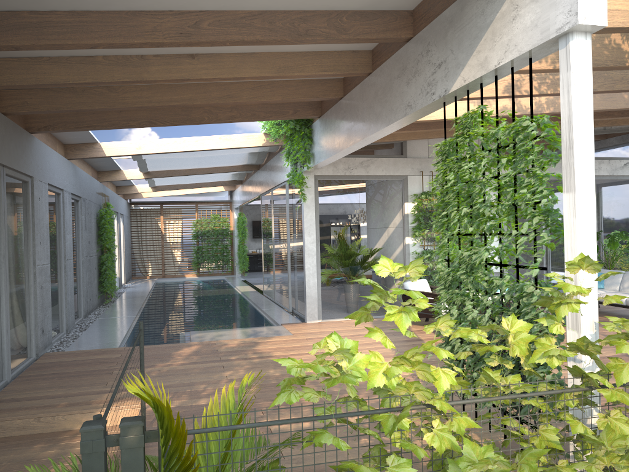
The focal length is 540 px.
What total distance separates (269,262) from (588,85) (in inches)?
432

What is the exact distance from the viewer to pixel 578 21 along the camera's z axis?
3010 mm

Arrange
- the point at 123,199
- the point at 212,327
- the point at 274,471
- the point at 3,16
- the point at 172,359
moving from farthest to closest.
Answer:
the point at 123,199
the point at 212,327
the point at 172,359
the point at 3,16
the point at 274,471

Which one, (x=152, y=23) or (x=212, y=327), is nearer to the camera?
(x=152, y=23)

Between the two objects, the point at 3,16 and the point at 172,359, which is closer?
the point at 3,16

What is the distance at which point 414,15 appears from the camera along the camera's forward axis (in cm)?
511

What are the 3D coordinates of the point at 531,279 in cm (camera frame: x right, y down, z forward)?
(146, 30, 367)

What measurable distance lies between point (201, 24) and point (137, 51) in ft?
3.87

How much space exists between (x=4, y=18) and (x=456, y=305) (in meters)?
4.28

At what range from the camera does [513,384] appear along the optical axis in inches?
95.0

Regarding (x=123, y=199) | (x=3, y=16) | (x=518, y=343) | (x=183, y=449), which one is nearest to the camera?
(x=183, y=449)

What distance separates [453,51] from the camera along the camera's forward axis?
4374 mm

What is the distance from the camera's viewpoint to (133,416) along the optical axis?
2.05m

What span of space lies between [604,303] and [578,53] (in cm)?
149

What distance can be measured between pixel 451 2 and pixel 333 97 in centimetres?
300

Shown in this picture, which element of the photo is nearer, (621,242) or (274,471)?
(274,471)

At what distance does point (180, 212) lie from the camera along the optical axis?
22.4 m

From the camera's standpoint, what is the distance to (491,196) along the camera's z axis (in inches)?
153

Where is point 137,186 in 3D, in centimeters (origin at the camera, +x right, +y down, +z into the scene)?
(-597, -167, 1836)

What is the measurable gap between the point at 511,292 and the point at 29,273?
632 centimetres

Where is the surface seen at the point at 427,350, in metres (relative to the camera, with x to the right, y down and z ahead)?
(0.46, 0.47, 2.24)

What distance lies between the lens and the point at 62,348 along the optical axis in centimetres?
813

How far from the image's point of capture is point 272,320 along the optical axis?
10631 millimetres
